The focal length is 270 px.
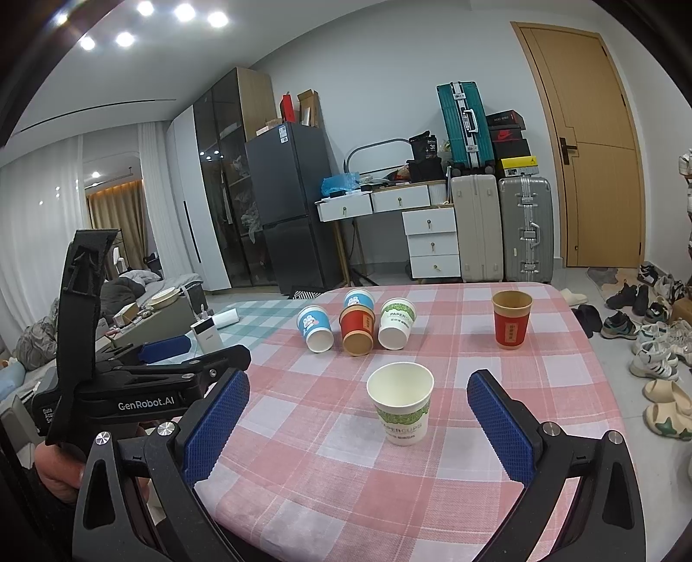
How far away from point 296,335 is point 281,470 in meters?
0.368

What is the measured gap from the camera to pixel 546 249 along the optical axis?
1351 mm

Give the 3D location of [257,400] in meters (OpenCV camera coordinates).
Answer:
(-0.170, 0.175, 0.411)

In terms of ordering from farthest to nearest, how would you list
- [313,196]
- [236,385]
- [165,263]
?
1. [165,263]
2. [313,196]
3. [236,385]

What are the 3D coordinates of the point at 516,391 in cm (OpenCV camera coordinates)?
(22.5, 13.1, 31.0)

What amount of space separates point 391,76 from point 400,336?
7.621ft

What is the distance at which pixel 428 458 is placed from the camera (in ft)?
0.840

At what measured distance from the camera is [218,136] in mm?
2081

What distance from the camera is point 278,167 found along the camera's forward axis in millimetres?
1872

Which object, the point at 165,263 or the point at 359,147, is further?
the point at 165,263

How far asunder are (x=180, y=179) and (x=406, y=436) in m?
3.452

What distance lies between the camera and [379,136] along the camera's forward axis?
195.6cm

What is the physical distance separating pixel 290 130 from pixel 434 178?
45.53 inches

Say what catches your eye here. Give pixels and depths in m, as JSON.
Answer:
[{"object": "blue rabbit cup", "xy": [315, 327], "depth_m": 0.509}, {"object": "red cup", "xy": [357, 329], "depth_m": 0.476}, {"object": "white-green cup", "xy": [397, 324], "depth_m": 0.464}]

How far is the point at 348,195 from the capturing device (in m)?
1.785

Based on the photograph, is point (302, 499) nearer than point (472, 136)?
Yes

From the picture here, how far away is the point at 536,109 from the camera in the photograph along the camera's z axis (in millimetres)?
1346

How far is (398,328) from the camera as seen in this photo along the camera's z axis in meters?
0.457
